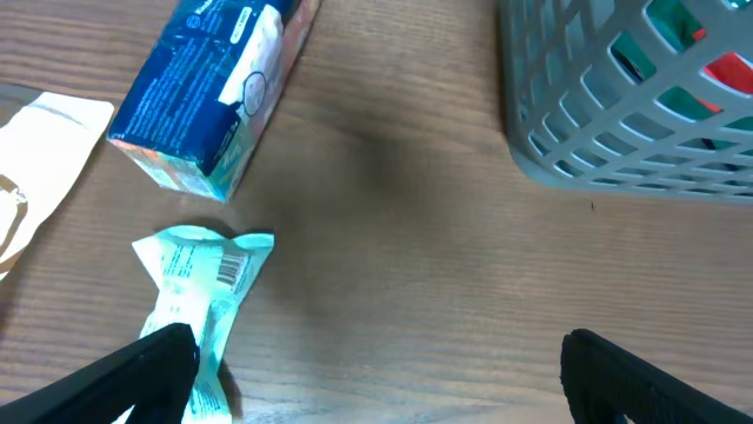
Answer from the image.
Up or down relative to the camera picture to get the arm pointing at the packet at (x=53, y=124)?
a. up b. down
=> a
how far ahead of the gripper tips is the packet at (x=53, y=124) along its axis
a. 13.8 inches b. 7.0 inches c. 27.1 inches
=> b
What lateral offset do the fingertips have to make up to be aligned with the packet at (x=53, y=124)?
a. right: 8.4 inches b. left: 8.4 inches
=> b
